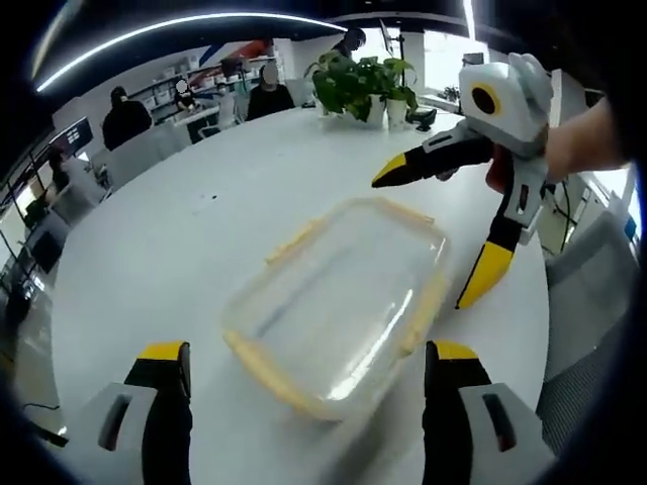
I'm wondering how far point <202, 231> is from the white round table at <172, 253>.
0.060m
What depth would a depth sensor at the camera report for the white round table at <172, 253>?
0.272m
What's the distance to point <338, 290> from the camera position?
0.216m
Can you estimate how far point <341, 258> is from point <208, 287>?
0.160m
